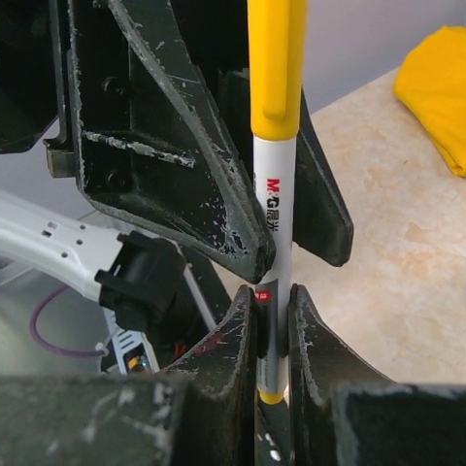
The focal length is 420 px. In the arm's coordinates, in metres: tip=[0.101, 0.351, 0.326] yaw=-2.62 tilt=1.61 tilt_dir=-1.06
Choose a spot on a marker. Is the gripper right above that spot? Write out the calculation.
Marker: pixel (276, 24)
Where the gripper would land: (278, 293)
Error right in the picture ≈ 0.023 m
Error up in the picture ≈ 0.000 m
Picture right, in the arm's axes = (cos(yaw), sin(yaw)) = (cos(-2.62), sin(-2.62)) = (-0.867, -0.498)
Picture up, in the arm's axes = (-sin(yaw), cos(yaw)) = (0.498, -0.867)
Move = error right · picture right + error up · picture up = 0.023 · (-0.867, -0.498) + 0.000 · (0.498, -0.867) = (-0.020, -0.011) m
Target = tip + move = (0.101, 0.351) + (-0.020, -0.011) = (0.081, 0.340) m
Length of the move = √((-0.020)² + (-0.011)²) = 0.023 m
Lined up (within 0.02 m)? 0.023 ≥ 0.02, so no
